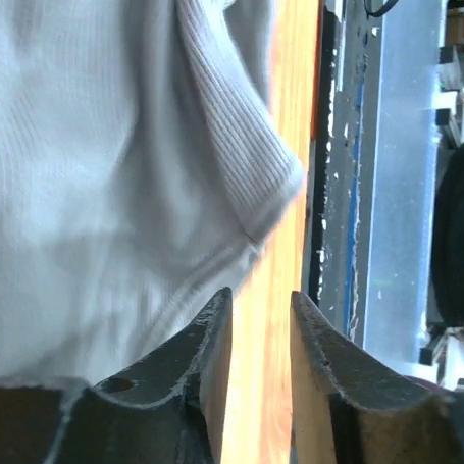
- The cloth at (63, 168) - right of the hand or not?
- nope
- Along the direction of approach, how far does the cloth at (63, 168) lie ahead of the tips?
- 21 mm
